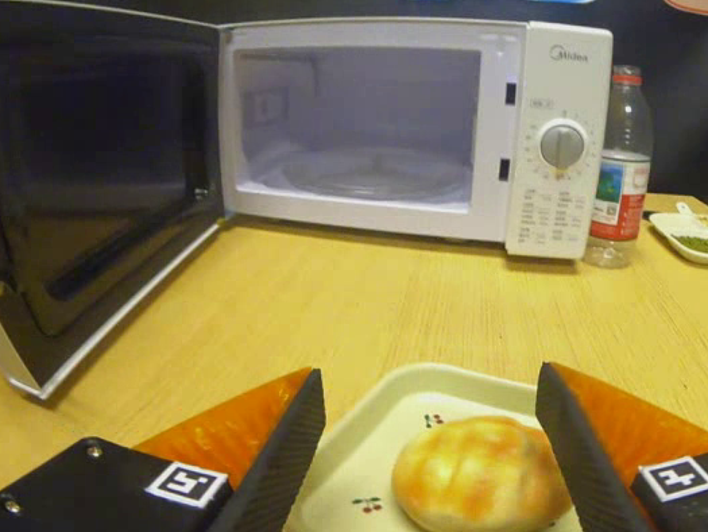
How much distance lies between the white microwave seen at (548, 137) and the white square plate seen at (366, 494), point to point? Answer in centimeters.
Roughly 32.5 cm.
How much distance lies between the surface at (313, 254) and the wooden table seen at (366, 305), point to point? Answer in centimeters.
Roughly 9.9 cm.
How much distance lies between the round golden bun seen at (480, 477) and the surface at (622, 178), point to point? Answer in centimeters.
Roughly 34.0 cm.
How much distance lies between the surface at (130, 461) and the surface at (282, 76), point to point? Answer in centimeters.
Roughly 44.4 cm.
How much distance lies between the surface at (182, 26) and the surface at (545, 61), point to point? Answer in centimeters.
Roughly 31.0 cm.
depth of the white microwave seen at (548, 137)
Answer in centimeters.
Roughly 32.5 cm.
